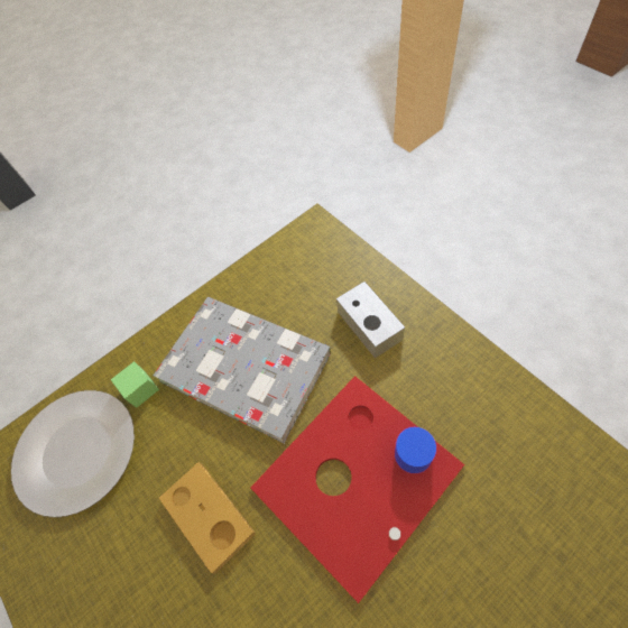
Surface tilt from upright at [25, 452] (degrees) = 80
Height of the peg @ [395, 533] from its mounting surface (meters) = 0.009
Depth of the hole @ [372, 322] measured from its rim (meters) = 0.036
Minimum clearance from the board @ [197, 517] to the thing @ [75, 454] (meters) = 0.069
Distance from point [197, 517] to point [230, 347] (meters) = 0.249
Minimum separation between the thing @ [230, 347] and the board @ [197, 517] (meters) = 0.078
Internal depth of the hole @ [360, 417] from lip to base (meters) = 0.009
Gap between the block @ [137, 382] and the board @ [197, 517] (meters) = 0.144
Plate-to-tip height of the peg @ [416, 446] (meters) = 0.043
